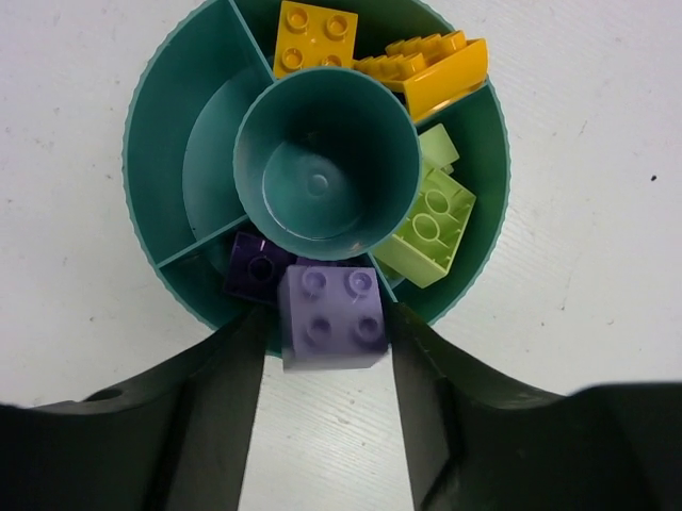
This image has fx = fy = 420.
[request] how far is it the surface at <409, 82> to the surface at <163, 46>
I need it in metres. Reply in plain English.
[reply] The distance from the surface at <409, 82> to the surface at <163, 46> is 0.089 m.
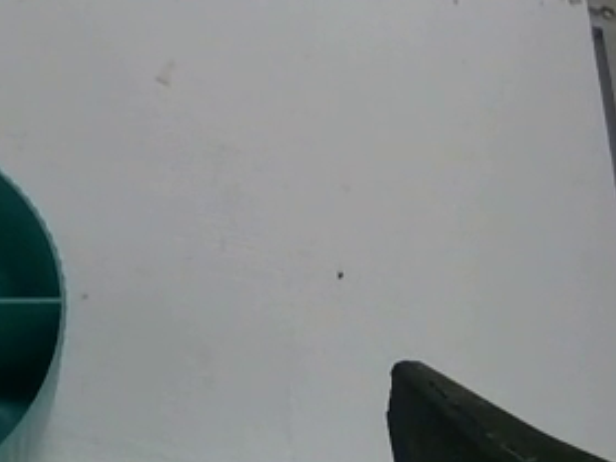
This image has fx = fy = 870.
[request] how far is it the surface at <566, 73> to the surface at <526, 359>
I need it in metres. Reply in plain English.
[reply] The distance from the surface at <566, 73> to the surface at <526, 359> is 0.212 m.
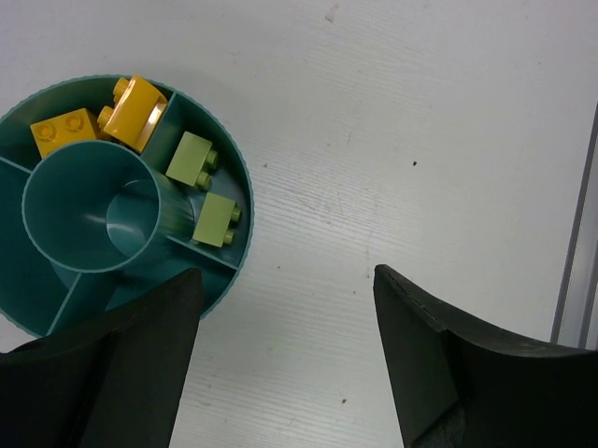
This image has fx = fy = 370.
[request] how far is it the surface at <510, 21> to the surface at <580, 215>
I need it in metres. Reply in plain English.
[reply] The distance from the surface at <510, 21> to the surface at <580, 215> is 0.193 m.
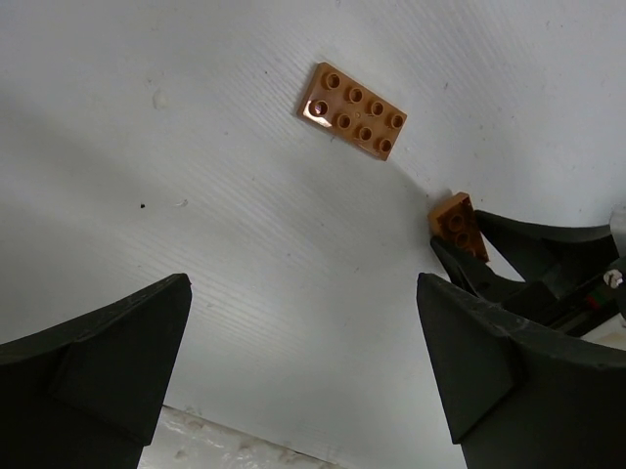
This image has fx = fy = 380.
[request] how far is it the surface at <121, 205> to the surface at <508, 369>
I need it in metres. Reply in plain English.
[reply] The distance from the surface at <121, 205> to the surface at <508, 369> is 0.190 m.
